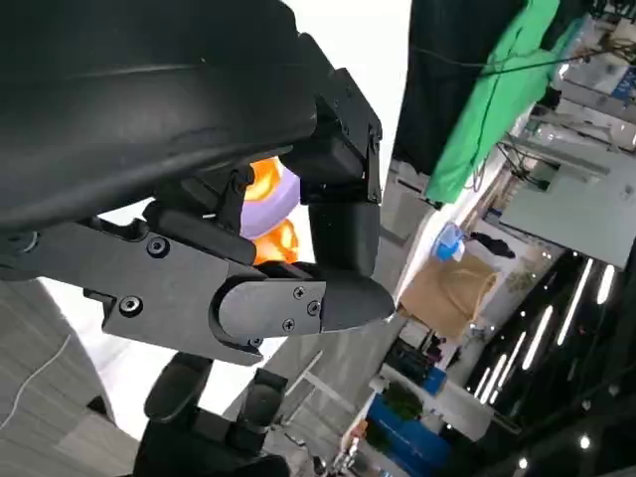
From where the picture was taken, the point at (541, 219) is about one hundred twenty-two centimetres away.
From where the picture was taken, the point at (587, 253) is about one hundred twelve centimetres away.
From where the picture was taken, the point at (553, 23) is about eighty-seven centimetres away.
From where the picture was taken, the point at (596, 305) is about four hundred forty-six centimetres away.
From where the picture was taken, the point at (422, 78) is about seventy-eight centimetres away.
